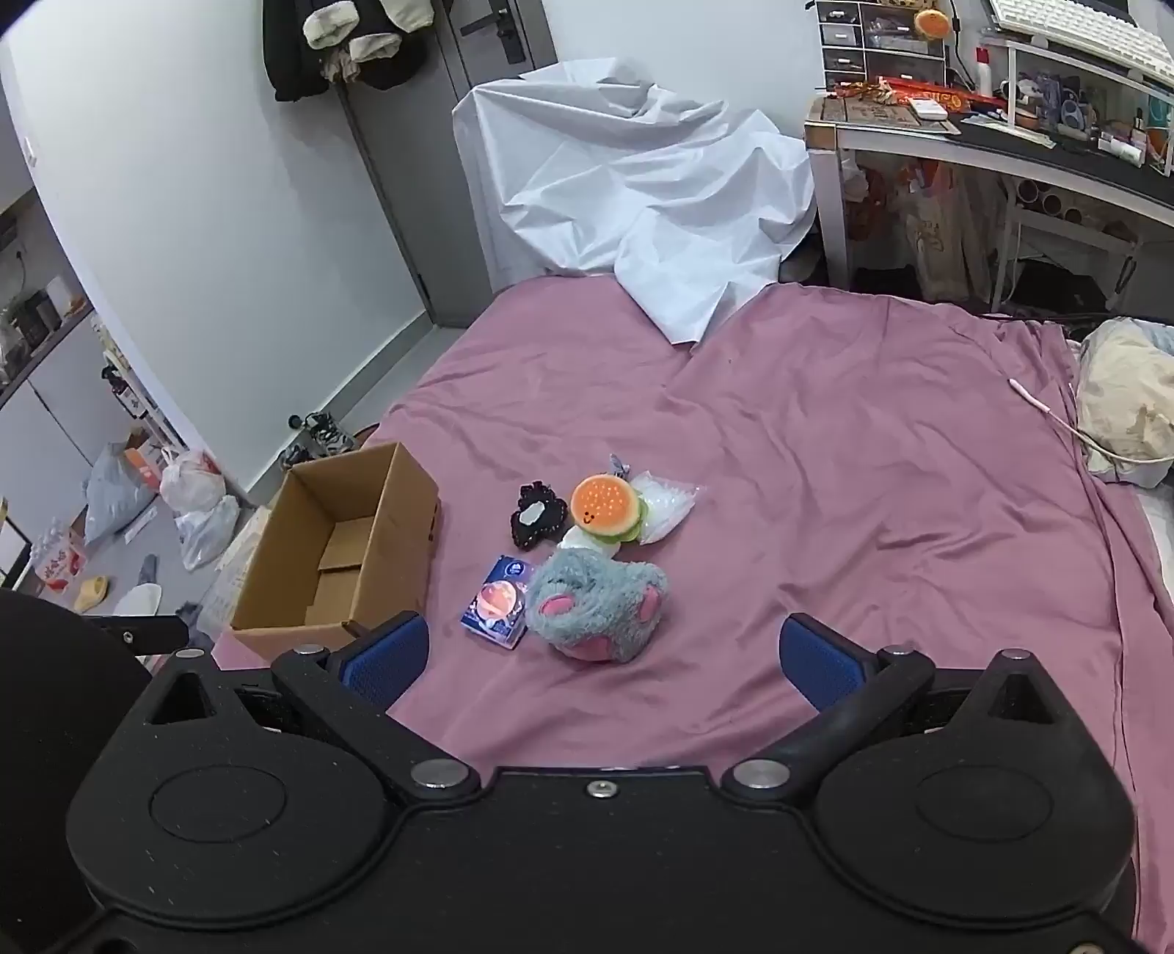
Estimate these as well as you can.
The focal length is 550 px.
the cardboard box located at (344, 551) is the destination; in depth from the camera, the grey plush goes farther
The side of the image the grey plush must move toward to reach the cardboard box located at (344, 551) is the left.
